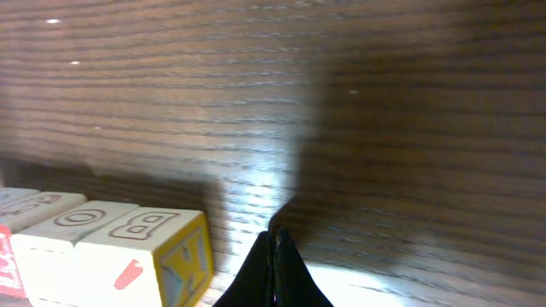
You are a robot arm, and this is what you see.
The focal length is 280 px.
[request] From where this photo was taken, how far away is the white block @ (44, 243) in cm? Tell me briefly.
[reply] 9.1cm.
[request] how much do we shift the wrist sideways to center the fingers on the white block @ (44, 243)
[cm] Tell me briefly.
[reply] Best guess: 7.4cm left.
